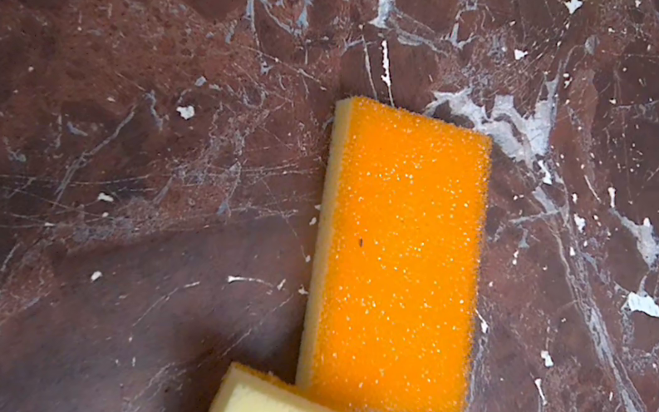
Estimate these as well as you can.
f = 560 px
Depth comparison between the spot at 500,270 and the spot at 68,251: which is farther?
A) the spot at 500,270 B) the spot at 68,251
A
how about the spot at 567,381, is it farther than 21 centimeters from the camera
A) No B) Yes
B
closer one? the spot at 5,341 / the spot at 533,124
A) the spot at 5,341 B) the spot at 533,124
A
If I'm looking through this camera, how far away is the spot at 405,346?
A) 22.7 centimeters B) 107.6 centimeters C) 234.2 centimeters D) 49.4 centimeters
A
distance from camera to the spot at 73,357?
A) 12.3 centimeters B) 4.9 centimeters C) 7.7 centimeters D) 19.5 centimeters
D
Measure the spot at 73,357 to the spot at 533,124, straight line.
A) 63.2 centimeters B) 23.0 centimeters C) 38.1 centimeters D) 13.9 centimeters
B
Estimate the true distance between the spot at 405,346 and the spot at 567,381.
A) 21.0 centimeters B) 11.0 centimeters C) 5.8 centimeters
B
